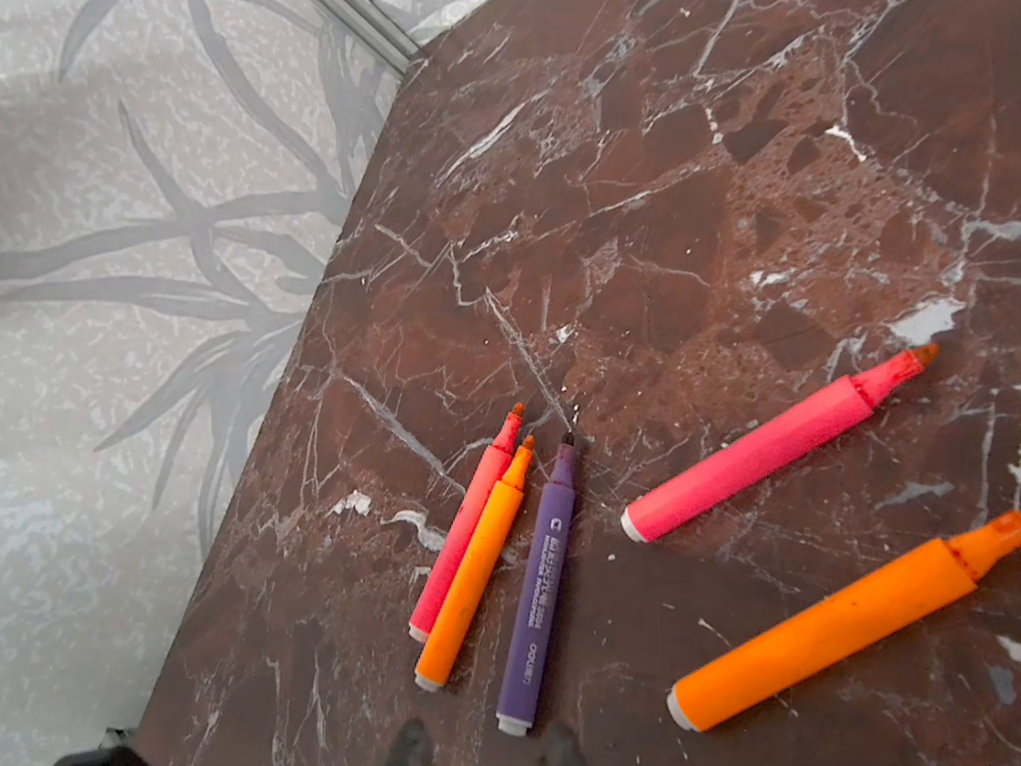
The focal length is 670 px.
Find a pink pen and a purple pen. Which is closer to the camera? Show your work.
Pink pen: at (850, 398), depth: about 22.4 cm
Purple pen: at (523, 676), depth: about 27.8 cm
Depths: 22.4 < 27.8
Answer: pink pen
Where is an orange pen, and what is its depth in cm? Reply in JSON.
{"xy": [929, 576], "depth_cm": 18.7}
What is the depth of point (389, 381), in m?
0.488
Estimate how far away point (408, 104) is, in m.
0.708
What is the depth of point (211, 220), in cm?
67.9
